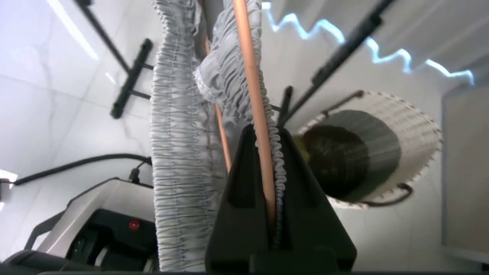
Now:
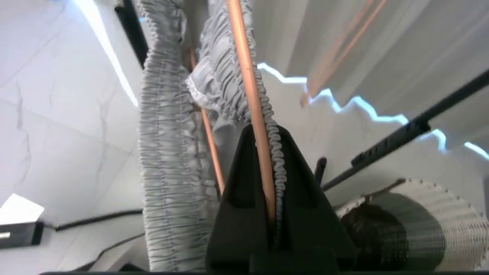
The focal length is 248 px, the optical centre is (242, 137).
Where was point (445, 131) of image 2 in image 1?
[410, 51]
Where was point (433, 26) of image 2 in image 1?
out of view
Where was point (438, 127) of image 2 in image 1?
[403, 47]
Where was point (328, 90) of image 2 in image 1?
[292, 15]
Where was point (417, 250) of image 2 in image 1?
[377, 164]
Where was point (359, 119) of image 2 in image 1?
[325, 43]
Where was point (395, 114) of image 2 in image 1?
hidden
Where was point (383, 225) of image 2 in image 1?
[347, 146]
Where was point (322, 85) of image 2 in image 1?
[284, 9]
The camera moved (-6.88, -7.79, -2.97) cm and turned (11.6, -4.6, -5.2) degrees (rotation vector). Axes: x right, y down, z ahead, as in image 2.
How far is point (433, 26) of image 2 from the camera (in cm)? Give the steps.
Same point in image 1: out of view, so can't triangulate
Depth ≈ 87.4 cm
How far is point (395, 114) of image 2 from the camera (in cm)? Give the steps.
Same point in image 1: hidden, so can't triangulate
Depth ≈ 131.7 cm
